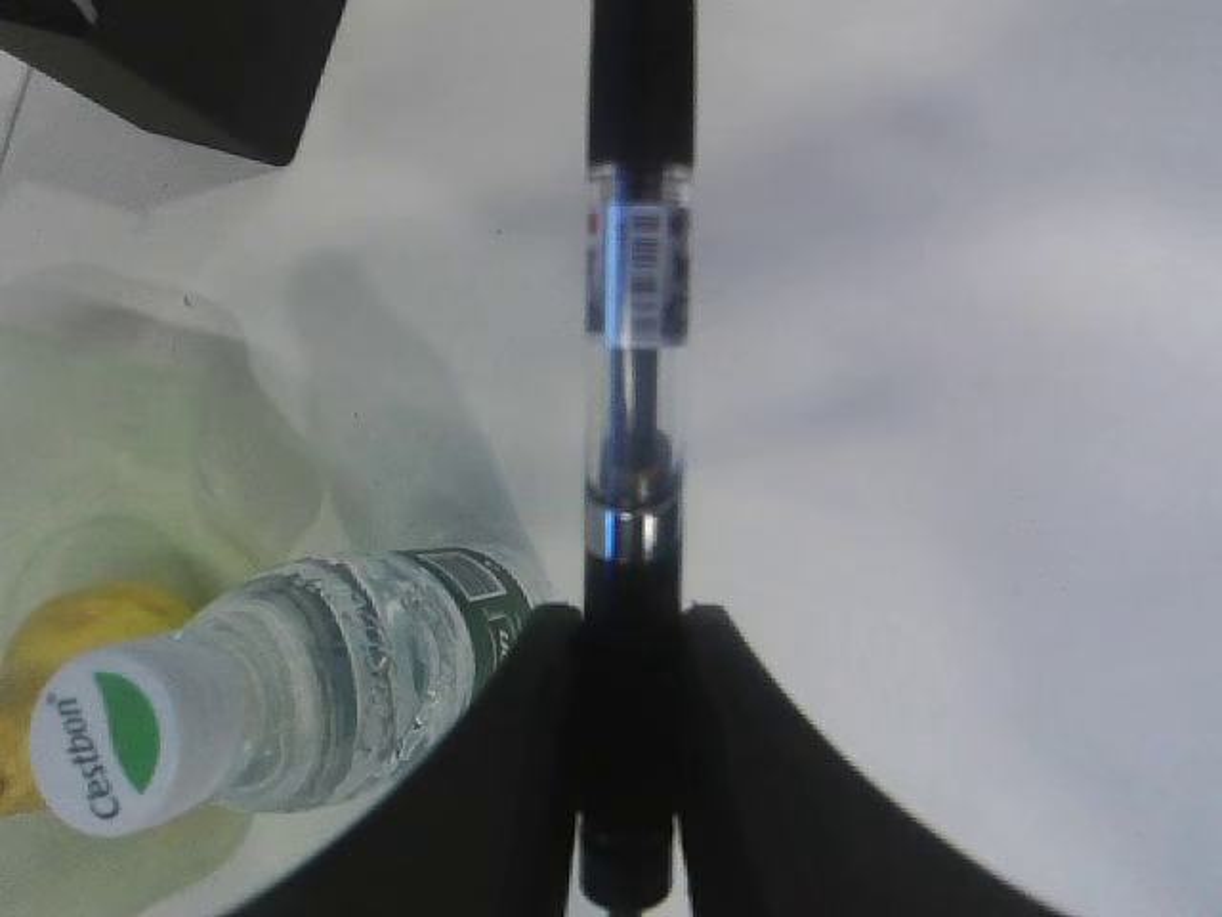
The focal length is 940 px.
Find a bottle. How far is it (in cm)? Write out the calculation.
Pixel: (312, 686)
Endpoints: (250, 580), (339, 802)
Apparent size = sqrt((339 - 250)^2 + (802 - 580)^2) = 239 px
True size ≈ 5.4 cm
Distance from the camera = focal length * true size / apparent size = 940 * 5.4 / 239 = 21.2 cm
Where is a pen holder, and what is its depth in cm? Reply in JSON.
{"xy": [218, 75], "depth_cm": 31.8}
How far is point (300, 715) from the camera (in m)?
0.191
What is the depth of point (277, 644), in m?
0.192
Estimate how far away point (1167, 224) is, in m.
0.289
